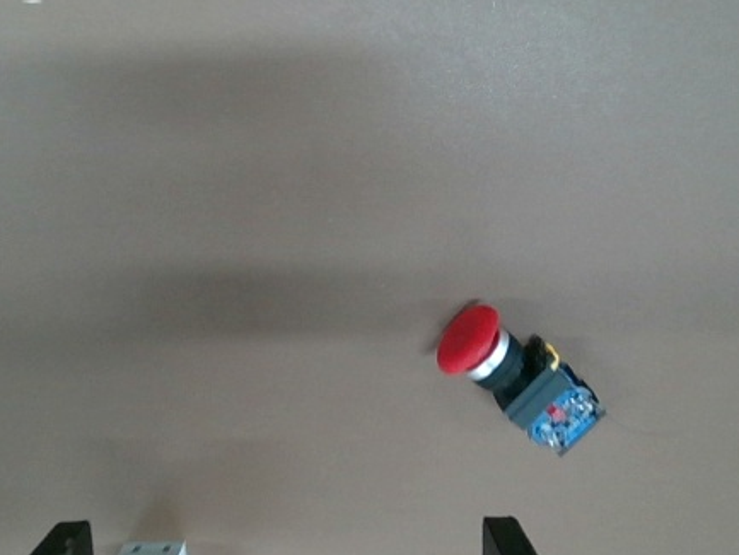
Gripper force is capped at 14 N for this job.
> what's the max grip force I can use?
The grip force is capped at 14 N.
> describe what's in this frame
A red mushroom-head push button with a dark body and a blue part at its back end lies on a plain grey-beige surface, with two dark gripper tips and part of a pale object at the bottom edge.
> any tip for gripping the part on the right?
Grip the dark body, avoid the yellow wire
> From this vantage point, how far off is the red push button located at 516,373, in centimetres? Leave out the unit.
31.3
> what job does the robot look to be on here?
It looks like a pick job on loose electrical parts, with the gripper open above a plain surface.
